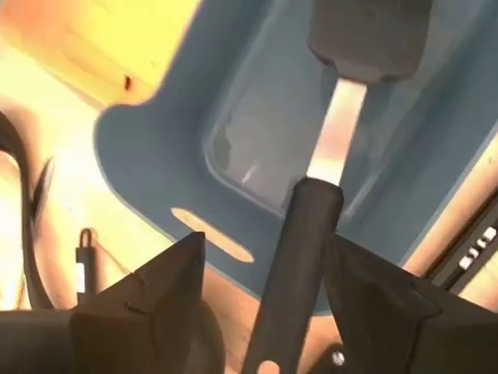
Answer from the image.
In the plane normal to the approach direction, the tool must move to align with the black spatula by 5.7 centimeters to the right and 6.6 centimeters up.
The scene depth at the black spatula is 17.7 centimeters.
